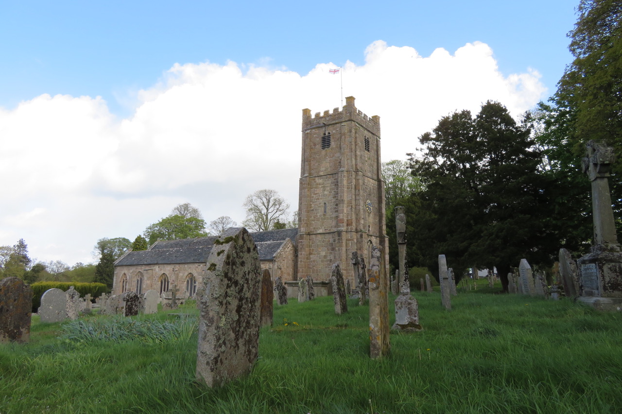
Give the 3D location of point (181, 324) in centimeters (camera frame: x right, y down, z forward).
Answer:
(-212, 194, 601)

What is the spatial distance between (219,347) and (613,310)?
7.94 m

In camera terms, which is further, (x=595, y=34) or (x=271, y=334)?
(x=595, y=34)

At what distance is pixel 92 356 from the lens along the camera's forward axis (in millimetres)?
4516

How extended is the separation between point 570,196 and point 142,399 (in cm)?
2081

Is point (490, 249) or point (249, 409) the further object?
point (490, 249)

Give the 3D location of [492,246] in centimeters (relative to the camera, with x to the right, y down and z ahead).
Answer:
(922, 203, 1864)

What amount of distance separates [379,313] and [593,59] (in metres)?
13.2

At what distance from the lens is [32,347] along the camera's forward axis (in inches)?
238

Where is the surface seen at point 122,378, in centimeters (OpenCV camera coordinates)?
(-188, 172, 365)

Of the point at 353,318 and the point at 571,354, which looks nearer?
the point at 571,354

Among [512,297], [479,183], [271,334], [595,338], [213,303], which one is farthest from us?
[479,183]

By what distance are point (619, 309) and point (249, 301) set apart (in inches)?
300

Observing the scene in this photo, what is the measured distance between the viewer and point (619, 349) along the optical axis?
11.4ft

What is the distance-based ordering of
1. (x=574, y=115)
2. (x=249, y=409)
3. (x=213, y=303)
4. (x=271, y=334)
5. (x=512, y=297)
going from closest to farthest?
(x=249, y=409) < (x=213, y=303) < (x=271, y=334) < (x=512, y=297) < (x=574, y=115)

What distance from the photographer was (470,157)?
2122 centimetres

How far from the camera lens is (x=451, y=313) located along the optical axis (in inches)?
321

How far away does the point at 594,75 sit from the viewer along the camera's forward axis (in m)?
12.0

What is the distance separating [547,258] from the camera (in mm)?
19125

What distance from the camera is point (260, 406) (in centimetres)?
271

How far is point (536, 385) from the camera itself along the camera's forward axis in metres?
2.83

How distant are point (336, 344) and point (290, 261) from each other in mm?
26730

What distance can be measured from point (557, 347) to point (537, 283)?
10.5m
